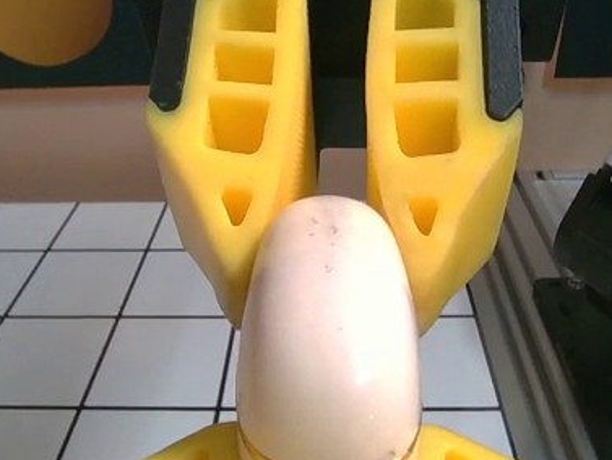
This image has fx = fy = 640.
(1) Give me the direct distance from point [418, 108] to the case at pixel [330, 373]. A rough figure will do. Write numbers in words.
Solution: six centimetres
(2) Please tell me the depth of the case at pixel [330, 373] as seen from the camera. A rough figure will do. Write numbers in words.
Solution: seven centimetres
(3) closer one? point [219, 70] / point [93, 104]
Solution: point [219, 70]
